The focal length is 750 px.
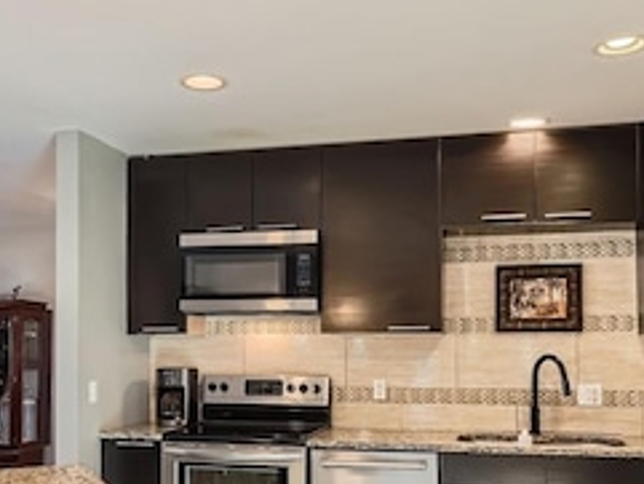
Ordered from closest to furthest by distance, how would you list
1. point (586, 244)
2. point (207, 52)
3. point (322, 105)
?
point (207, 52), point (322, 105), point (586, 244)

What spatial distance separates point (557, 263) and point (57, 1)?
2743mm

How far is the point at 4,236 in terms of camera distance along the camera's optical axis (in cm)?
645

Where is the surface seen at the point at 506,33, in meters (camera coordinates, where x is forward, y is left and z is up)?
(2.60, -0.59, 0.66)

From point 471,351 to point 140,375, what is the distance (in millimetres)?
1845

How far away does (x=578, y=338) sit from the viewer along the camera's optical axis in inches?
153

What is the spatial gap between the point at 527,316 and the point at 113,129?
228cm

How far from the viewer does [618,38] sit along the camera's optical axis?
8.78 ft

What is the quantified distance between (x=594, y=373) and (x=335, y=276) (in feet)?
4.58

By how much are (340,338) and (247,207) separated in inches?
34.7

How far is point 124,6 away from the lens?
7.49 feet

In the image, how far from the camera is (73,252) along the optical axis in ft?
11.6

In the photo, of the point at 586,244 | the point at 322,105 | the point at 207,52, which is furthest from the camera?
the point at 586,244

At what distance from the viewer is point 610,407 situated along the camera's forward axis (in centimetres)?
378

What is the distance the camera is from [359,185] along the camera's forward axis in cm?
390

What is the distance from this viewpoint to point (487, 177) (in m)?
3.79

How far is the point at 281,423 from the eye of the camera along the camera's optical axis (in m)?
3.94

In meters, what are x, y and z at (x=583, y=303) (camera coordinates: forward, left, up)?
(3.89, -1.32, -0.33)

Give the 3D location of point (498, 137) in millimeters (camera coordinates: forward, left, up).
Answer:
(3806, -843, 484)

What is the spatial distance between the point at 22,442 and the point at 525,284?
3.73 m

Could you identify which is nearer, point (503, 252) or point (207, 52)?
point (207, 52)

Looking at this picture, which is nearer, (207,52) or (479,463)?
(207,52)
